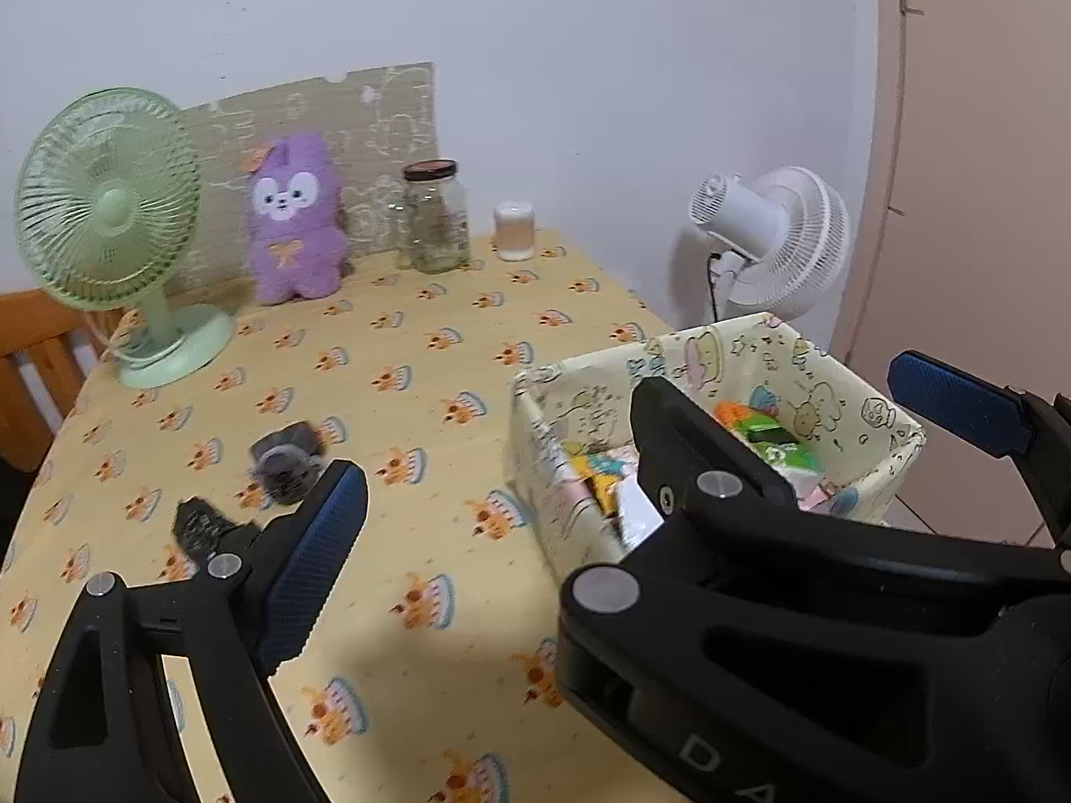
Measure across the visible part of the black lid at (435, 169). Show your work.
Actual size ≈ 7.0 cm
Edge pixels: (402, 173), (457, 167)
Size in the image = √((457 − 402)² + (173 − 167)²) = 55 px
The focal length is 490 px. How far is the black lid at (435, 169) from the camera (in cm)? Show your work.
Distance = focal length × actual size ÷ size in the image = 490 × 7.0 ÷ 55 = 62.4 cm
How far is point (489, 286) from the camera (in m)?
0.60
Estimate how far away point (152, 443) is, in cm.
35.2
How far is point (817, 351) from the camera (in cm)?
27.9
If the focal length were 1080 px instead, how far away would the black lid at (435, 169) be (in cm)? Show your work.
Distance = focal length × actual size ÷ size in the image = 1080 × 7.0 ÷ 55 = 137.5 cm
